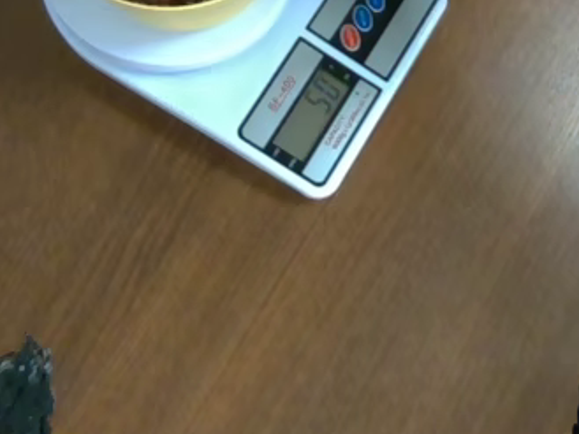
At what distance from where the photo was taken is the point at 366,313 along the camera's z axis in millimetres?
319

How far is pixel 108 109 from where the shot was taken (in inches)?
13.21

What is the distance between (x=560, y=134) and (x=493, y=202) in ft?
0.20

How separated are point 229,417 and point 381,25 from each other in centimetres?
23.4

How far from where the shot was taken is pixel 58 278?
1.052 feet

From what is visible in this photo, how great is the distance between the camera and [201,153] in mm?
332

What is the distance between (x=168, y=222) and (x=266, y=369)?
3.85 inches

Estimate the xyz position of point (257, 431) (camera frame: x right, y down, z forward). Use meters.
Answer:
(-0.016, 0.113, 0.309)

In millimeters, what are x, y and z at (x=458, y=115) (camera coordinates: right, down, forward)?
(102, -62, 336)

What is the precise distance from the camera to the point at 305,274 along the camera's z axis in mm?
322

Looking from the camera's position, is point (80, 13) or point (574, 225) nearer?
point (80, 13)

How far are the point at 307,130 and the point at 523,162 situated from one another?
132mm

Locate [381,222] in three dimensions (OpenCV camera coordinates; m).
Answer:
(0.053, 0.003, 0.326)

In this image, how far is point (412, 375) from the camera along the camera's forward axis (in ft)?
1.03

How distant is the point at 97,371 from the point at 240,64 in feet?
0.60

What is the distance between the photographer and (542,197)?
1.080 ft

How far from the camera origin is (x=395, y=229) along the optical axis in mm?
326

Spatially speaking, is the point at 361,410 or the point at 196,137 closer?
the point at 361,410

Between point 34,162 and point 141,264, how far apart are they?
0.280ft

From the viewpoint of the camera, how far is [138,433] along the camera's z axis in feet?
1.01
